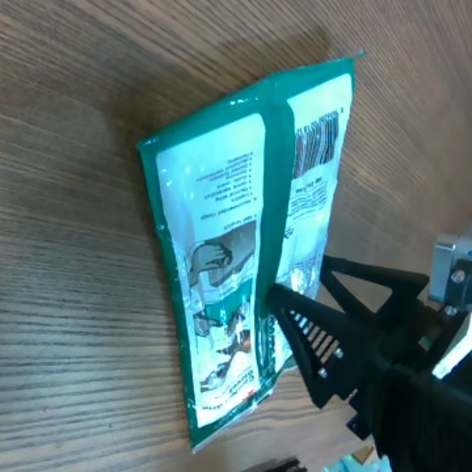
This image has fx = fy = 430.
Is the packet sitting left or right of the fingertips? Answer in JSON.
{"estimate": "right"}
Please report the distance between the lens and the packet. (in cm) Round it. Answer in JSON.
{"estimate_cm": 21}
